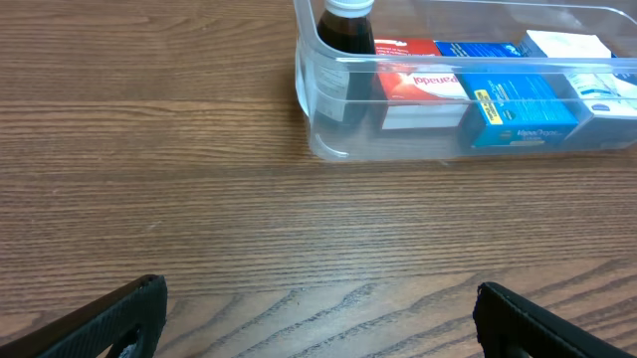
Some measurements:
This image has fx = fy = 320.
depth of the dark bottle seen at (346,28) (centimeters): 19.9
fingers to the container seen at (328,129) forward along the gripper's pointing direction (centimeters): 13.8
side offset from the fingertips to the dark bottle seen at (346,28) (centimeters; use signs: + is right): 1.7
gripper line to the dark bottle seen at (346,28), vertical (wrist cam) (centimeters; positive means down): -6.9
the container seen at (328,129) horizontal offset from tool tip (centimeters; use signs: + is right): 0.7
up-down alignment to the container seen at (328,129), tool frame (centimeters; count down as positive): -0.7
